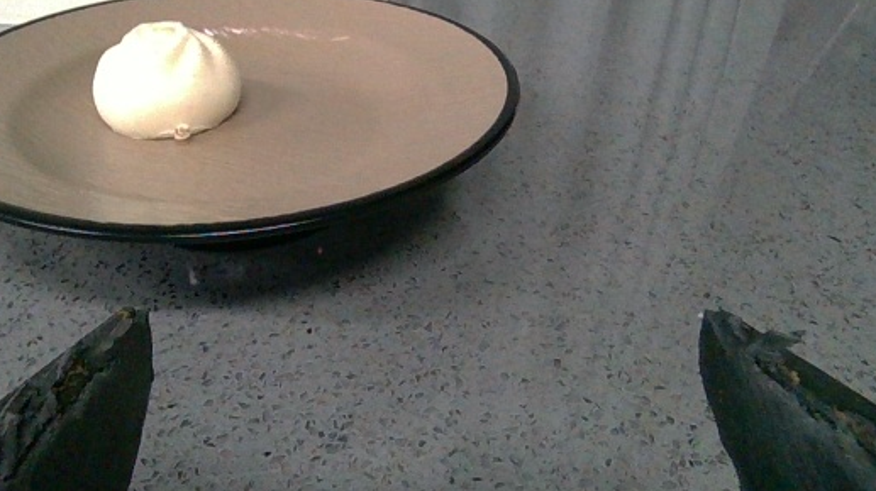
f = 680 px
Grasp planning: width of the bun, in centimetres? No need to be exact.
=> Probably around 6cm.
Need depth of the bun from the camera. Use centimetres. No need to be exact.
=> The camera is 25cm from the bun.
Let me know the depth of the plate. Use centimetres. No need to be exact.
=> About 29cm.
